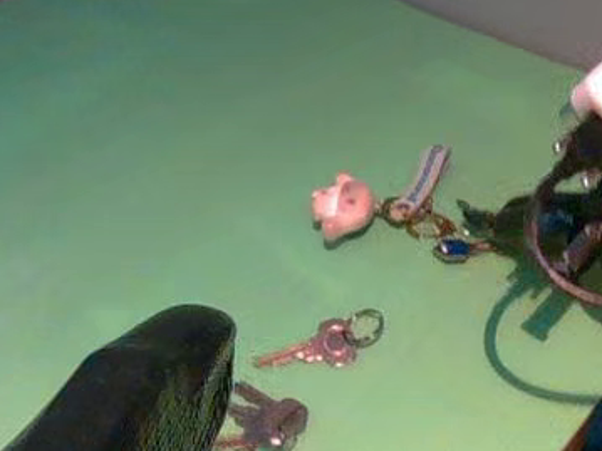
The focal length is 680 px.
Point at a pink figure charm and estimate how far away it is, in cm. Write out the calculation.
Pixel: (342, 207)
Opposite edges: (315, 220), (369, 190)
Apparent size = √((369 - 315)² + (220 - 190)²) = 62 px
Real size ≈ 3.6 cm
Depth = focal length × real size / apparent size = 680 × 3.6 / 62 = 39.5 cm
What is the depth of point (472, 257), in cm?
39.1
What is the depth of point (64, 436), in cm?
6.4
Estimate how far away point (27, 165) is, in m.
0.447
